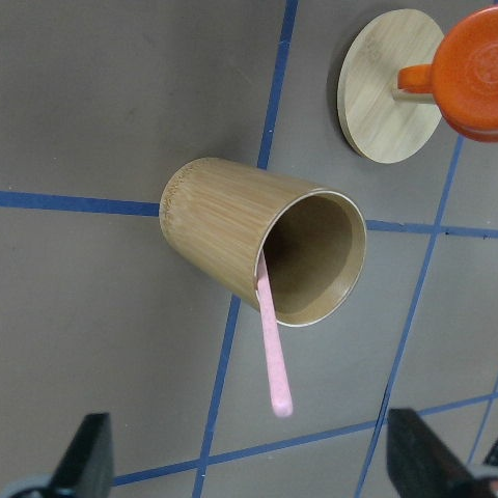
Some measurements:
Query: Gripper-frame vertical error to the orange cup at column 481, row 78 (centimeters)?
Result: 14.3 cm up
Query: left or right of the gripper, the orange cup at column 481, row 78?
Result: right
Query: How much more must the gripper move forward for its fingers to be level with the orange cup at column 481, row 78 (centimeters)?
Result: 11.8 cm
